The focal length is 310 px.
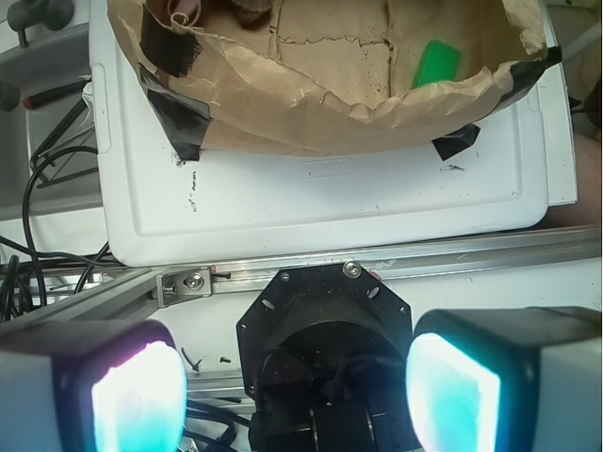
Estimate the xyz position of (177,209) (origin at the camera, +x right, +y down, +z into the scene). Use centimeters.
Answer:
(-10.3, -1.9, 29.3)

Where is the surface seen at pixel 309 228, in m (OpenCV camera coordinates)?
(0.021, -0.002, 0.286)

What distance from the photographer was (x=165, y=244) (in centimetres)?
29.2

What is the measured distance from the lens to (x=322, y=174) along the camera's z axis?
28.8cm

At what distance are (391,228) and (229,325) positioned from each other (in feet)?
0.58

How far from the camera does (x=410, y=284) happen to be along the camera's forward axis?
0.943 feet

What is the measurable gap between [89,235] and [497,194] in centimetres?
40.4

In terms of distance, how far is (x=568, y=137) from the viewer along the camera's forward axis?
0.28 m

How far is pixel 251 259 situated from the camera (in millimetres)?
292

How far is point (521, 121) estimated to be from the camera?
10.93 inches

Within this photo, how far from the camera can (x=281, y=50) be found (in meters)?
0.29

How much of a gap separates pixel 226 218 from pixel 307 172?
8.7 centimetres

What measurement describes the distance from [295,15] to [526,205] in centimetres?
28.5

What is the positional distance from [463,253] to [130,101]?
13.79 inches

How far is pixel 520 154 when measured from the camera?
27.8cm

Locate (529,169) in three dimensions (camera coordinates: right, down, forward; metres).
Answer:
(0.228, -0.057, 0.276)

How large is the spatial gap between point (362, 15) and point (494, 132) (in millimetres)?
169

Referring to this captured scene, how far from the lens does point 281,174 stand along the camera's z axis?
29.0 centimetres
